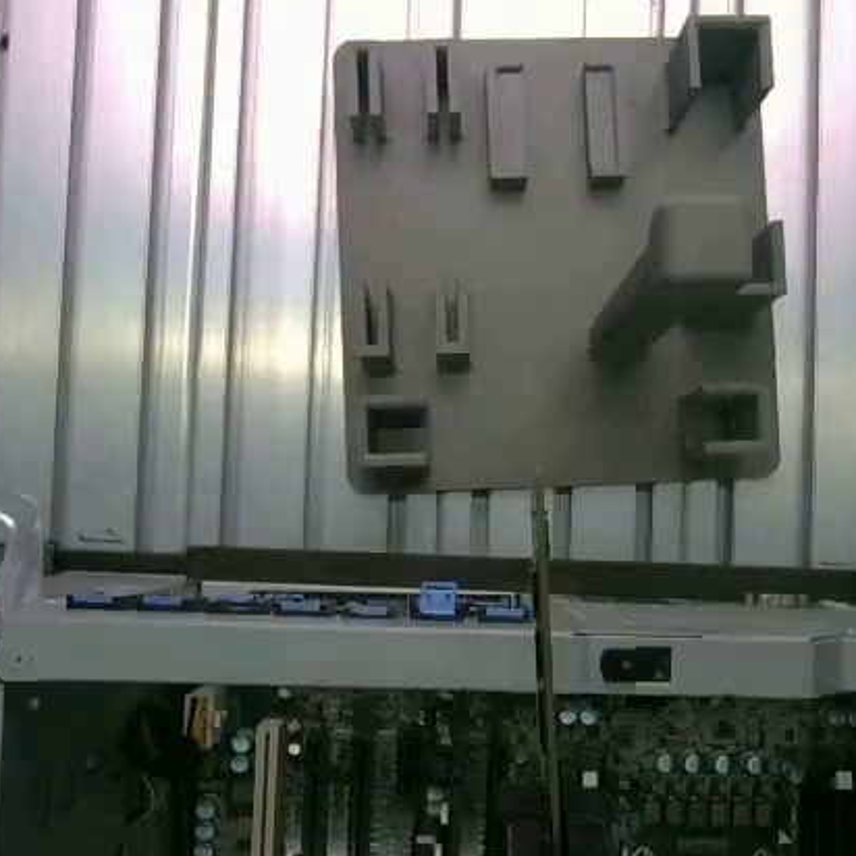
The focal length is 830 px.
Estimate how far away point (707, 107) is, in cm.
39.8
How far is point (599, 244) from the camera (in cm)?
39.3
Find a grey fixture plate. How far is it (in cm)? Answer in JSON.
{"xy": [499, 204], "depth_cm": 39.1}
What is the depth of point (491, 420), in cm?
39.0
